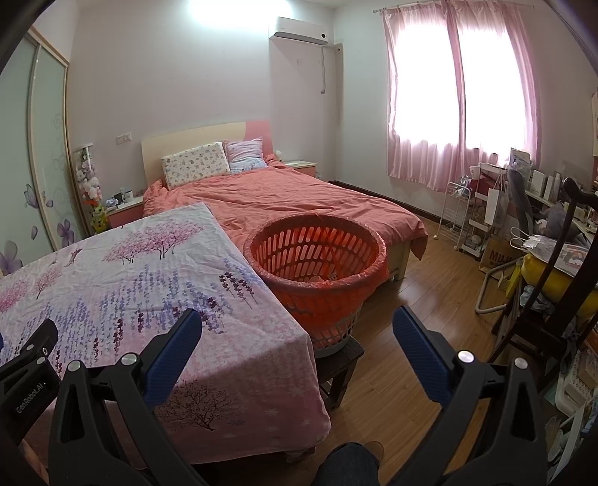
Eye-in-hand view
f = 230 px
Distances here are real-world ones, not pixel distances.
The distance from pixel (424, 64) to pixel (298, 350) is 9.1 feet.
Out of pixel (298, 350) and pixel (465, 289), closest to the camera is pixel (298, 350).
In this image, the depth of pixel (424, 64) is roughly 5.2 feet.
